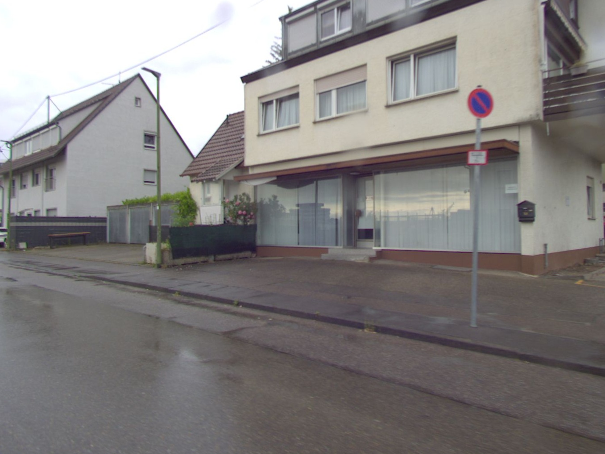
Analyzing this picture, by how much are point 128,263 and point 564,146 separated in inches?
590

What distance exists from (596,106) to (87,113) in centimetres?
3296

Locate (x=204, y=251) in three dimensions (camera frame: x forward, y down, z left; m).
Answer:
(15.19, 0.79, 3.29)

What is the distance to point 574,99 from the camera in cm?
944

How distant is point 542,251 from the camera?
34.0ft

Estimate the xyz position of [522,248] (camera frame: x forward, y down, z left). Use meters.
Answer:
(10.57, 0.51, -5.30)

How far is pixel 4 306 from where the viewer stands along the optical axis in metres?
8.41

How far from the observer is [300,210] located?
1571cm

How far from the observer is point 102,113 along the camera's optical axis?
31914 mm

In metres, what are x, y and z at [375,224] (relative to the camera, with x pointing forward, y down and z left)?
(13.22, -0.08, -2.19)

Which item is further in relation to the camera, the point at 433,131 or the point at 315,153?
the point at 315,153

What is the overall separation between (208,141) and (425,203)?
16.0 metres

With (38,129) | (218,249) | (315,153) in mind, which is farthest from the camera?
(38,129)

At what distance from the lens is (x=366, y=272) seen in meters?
11.0

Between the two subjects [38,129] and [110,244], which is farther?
[38,129]

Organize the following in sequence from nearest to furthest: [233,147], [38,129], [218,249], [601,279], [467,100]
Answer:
1. [467,100]
2. [601,279]
3. [218,249]
4. [233,147]
5. [38,129]

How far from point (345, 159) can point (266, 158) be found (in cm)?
349

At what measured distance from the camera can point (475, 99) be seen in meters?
5.81

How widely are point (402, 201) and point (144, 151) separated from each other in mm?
26440

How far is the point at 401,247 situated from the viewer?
503 inches

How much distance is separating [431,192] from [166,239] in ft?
32.6

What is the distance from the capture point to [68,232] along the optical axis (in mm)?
28307

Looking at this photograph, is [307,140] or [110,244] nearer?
[307,140]
